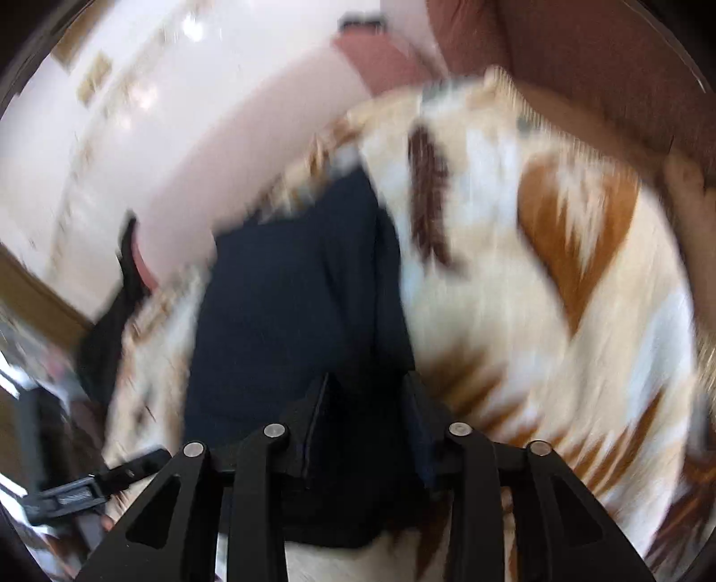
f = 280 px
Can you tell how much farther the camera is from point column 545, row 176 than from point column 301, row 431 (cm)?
5 centimetres

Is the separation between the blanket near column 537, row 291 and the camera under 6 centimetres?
No

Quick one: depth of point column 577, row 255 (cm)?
11 centimetres

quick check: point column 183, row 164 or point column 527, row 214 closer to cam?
Point column 527, row 214

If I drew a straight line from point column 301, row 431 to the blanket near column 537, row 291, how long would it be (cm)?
13 centimetres

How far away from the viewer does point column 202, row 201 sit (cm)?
41 centimetres

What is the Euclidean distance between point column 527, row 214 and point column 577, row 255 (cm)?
4 centimetres

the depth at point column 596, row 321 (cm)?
9 centimetres

